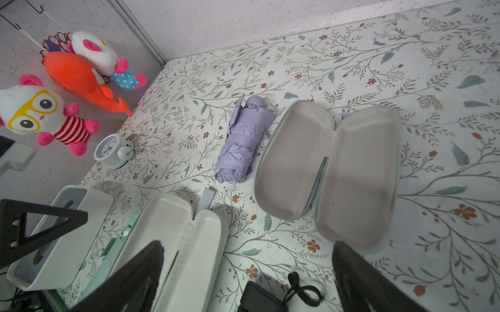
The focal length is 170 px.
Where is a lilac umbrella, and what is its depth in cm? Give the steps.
Location: (250, 120)
Opposite edges: (228, 181), (260, 97)
Apparent span = sqrt((260 - 228)**2 + (181 - 97)**2) = 90 px
Actual span ~ 16.6 cm
Distance from the camera = focal length * actual span / apparent span = 170 * 16.6 / 90 = 31.4 cm
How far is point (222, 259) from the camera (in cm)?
26.4
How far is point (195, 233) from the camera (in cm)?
30.2
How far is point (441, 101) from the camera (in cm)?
25.3
